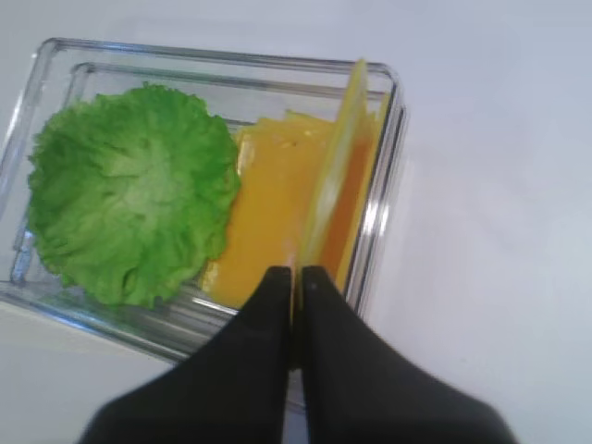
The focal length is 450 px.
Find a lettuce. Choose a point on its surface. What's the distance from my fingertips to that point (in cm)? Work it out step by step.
Where the fingertips would meet: at (296, 300), depth ≈ 12.2 cm
Lettuce: at (134, 184), depth ≈ 24.9 cm
Ahead = object depth - fingertip depth = 24.9 - 12.2 = 12.7 cm
Right of the fingertips ≈ -9.0 cm
Down from the fingertips ≈ -3.8 cm
Distance = √(ahead² + right² + down²) = √(12.7² + (-9.0)² + (-3.8)²) = 16.0 cm
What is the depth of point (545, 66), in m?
0.222
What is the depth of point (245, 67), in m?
0.231
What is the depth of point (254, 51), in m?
0.279
